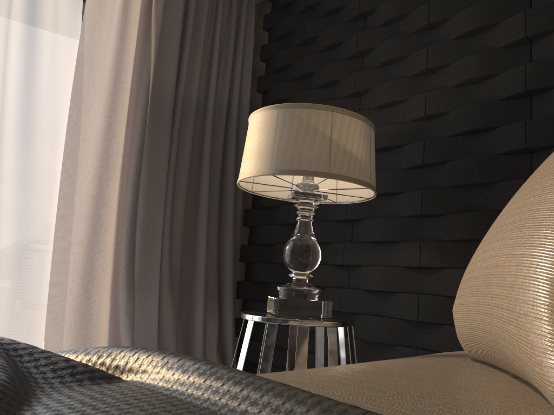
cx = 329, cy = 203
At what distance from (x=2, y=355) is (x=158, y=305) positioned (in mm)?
2097

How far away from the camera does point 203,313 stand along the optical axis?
2.33 meters

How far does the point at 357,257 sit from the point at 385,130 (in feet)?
1.81

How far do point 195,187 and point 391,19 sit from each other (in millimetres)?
1318

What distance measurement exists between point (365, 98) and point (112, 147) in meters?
1.17

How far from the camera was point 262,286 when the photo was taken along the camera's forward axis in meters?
2.50

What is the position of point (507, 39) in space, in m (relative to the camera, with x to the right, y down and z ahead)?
(0.63, -0.58, 1.69)

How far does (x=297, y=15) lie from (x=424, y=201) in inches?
57.1

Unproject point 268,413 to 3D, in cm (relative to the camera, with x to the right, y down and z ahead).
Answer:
(-3, 10, 24)

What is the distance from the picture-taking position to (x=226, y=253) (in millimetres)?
2576

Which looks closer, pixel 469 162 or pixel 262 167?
pixel 262 167

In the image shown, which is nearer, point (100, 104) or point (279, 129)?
point (279, 129)

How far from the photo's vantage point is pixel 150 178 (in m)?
2.32

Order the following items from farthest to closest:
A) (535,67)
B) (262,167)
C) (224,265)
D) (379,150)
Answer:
1. (224,265)
2. (379,150)
3. (535,67)
4. (262,167)

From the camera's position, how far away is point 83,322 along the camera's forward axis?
6.64 feet

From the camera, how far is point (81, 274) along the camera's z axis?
2054 mm

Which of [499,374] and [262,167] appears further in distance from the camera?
[262,167]

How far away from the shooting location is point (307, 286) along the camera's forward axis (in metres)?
1.50

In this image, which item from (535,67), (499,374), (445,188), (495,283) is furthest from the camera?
(445,188)

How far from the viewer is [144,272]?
222cm

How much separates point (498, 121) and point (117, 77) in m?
1.70

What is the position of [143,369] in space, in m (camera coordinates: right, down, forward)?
(-0.13, 0.12, 0.33)

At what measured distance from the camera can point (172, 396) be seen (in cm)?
28
